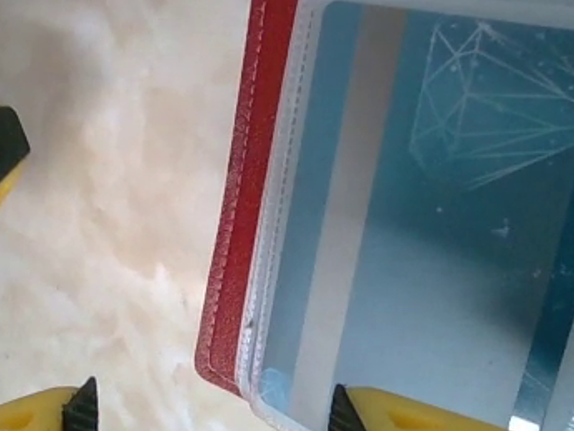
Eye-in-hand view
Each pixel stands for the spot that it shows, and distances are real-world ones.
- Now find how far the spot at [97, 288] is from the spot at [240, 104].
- 3.2 inches.
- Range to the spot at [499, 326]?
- 4.6 inches.
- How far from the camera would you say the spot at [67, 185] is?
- 7.8 inches.
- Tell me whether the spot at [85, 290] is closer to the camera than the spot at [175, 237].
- No.
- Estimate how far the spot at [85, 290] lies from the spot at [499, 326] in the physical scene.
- 5.1 inches.
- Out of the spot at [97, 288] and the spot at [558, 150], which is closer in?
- The spot at [558, 150].
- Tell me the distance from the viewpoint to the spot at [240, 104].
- 6.0 inches.
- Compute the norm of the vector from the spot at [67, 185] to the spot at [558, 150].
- 5.7 inches.
